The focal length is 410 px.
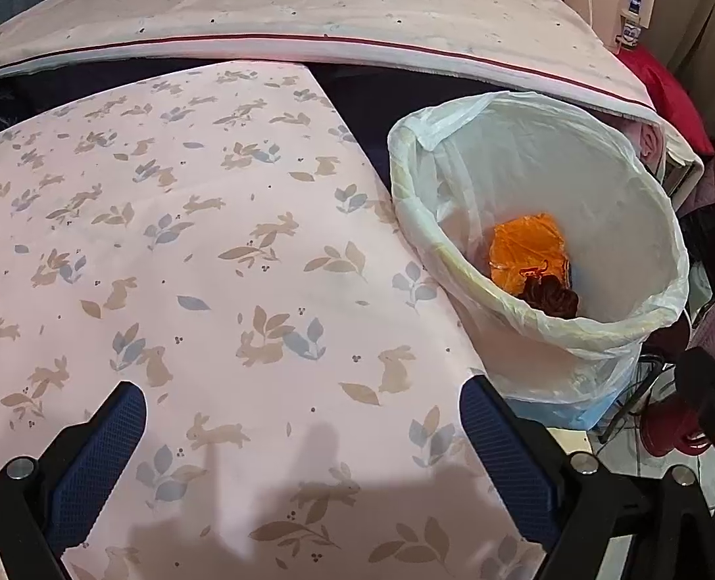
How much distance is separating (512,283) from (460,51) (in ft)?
0.821

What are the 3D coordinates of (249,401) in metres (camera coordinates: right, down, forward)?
(-0.050, 0.054, 0.182)

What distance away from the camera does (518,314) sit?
0.660ft

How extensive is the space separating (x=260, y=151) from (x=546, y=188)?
289mm

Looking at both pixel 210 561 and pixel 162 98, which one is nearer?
pixel 210 561

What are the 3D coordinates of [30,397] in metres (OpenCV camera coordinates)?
(-0.178, 0.065, 0.165)

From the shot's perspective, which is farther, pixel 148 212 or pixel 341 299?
pixel 148 212

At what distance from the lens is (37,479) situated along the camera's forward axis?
5.7cm

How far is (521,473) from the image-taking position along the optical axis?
0.080 metres

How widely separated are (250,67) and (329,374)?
357mm

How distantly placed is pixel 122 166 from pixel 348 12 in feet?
1.065

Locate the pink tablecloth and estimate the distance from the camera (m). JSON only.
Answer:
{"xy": [114, 259], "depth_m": 0.224}

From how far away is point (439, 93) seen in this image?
401mm

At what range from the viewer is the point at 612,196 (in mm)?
325

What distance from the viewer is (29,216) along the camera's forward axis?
243 millimetres

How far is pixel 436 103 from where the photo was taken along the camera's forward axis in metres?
0.415

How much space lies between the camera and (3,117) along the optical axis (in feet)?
1.652

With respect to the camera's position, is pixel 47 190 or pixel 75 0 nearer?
pixel 47 190
